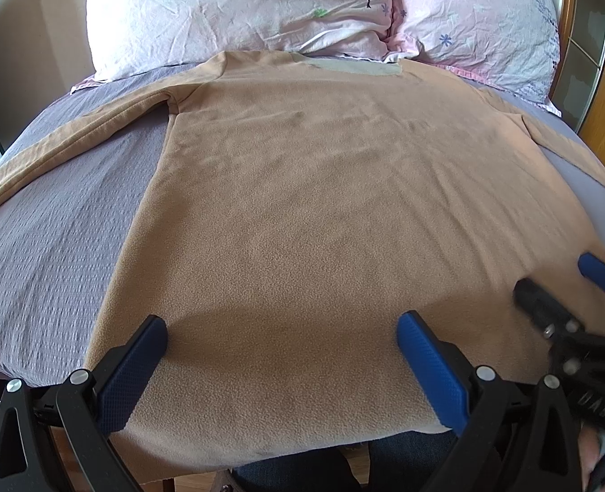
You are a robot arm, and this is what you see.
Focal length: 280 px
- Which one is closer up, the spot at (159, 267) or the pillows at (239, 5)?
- The spot at (159, 267).
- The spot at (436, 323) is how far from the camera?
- ~12.1 centimeters.
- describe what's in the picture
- A tan long-sleeved top is spread out on a bed with a greyish-purple sheet and patterned pillows, with black and blue gripper fingers in the foreground.
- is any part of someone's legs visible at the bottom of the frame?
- Yes, dark trouser legs show at the bottom edge.
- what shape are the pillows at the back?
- roughly rectangular, puffy
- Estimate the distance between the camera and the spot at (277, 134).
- ~20.4 centimeters.
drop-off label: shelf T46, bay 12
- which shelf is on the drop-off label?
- shelf T46
